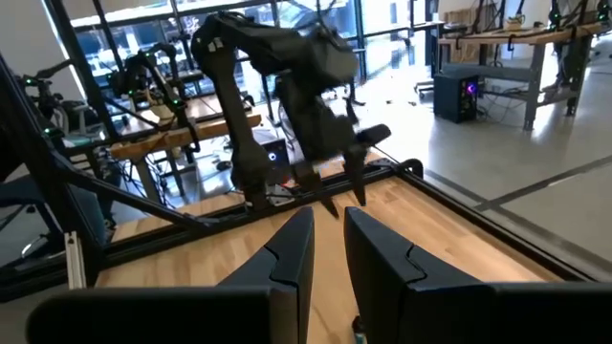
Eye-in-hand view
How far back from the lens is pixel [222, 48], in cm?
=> 61 centimeters
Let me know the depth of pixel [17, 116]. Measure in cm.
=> 51 centimeters
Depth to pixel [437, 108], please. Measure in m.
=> 3.58 meters
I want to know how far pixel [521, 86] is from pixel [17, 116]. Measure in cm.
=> 381 centimeters
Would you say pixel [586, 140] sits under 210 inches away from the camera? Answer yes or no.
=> yes
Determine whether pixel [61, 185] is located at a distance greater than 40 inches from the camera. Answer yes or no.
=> no
